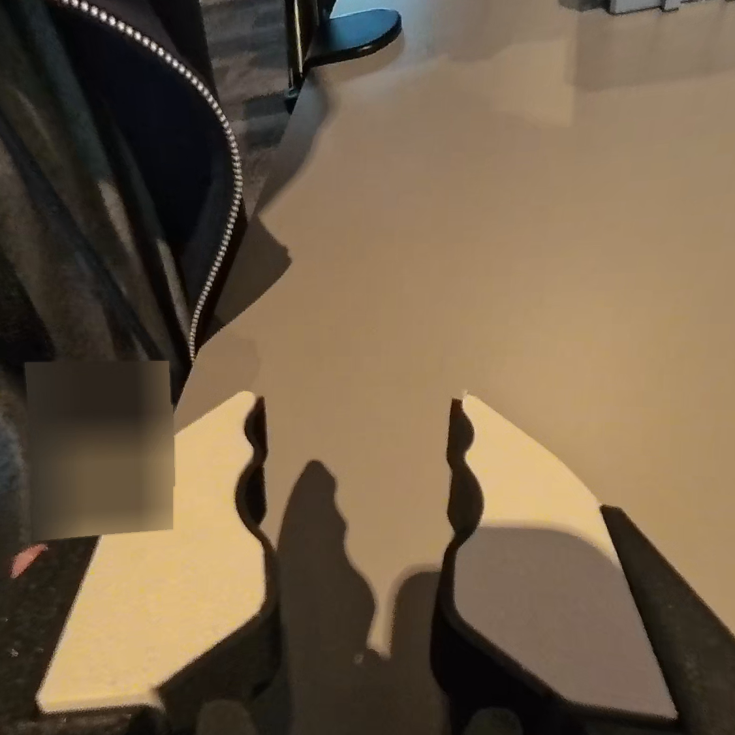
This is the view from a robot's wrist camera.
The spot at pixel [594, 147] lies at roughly 11 inches from the camera.
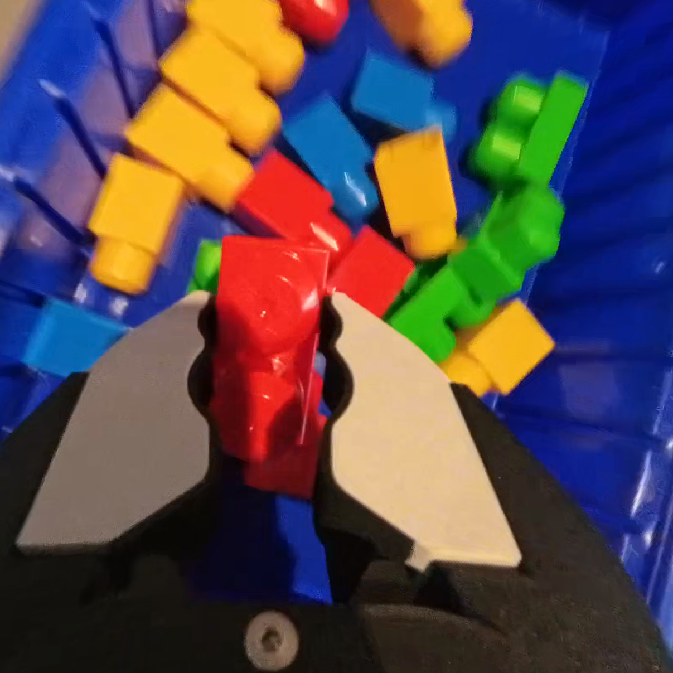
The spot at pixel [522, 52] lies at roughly 12 inches from the camera.
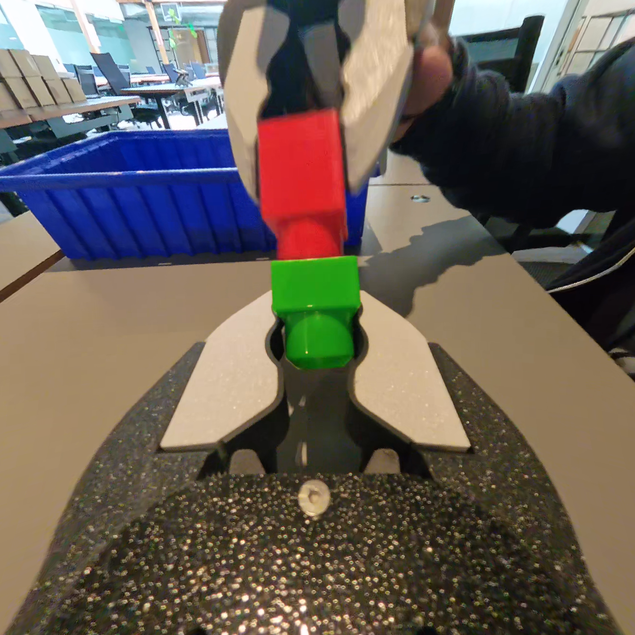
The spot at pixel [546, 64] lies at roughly 83 inches from the camera.
